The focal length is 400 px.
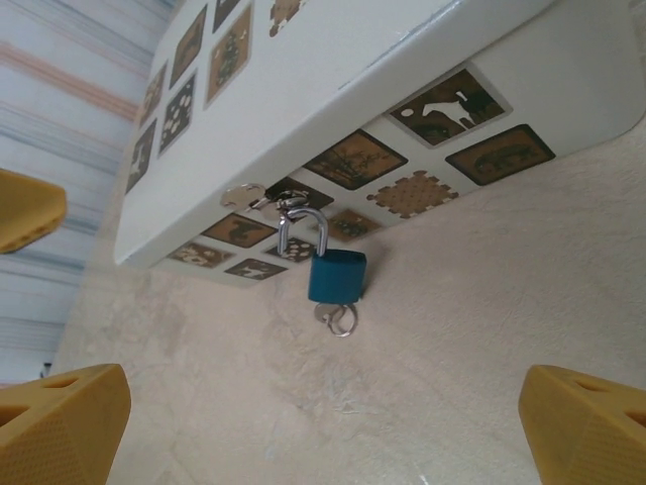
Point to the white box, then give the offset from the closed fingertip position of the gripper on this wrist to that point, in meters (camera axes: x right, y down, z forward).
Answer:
[333, 91], offset (0.003, -0.074, 0.014)

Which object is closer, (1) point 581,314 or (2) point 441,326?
(1) point 581,314

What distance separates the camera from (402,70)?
101mm

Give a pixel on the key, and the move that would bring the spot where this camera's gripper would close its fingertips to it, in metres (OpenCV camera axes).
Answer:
(338, 318), offset (0.008, 0.006, 0.106)

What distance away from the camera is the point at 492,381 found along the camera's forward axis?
0.138m

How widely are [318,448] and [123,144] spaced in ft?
2.339

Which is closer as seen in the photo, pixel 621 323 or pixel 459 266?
pixel 621 323

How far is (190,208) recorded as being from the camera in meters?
0.163

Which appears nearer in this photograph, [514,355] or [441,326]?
[514,355]

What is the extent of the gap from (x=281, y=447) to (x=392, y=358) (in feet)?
0.275

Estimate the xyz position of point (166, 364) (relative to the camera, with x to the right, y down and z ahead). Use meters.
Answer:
(-0.130, 0.104, 0.332)

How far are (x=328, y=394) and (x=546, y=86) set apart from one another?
0.508 feet

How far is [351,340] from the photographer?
19.0cm

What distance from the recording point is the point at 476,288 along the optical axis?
151mm

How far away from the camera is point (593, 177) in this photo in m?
0.132

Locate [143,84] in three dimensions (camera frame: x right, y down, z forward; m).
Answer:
(-0.333, -0.293, 0.744)

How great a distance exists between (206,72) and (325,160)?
3.71 inches

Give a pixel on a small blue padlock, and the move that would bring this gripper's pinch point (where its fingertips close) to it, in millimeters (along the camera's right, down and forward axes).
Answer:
(336, 275), offset (6, -18, 83)

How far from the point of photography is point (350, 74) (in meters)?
0.105

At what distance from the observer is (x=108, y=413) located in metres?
0.088
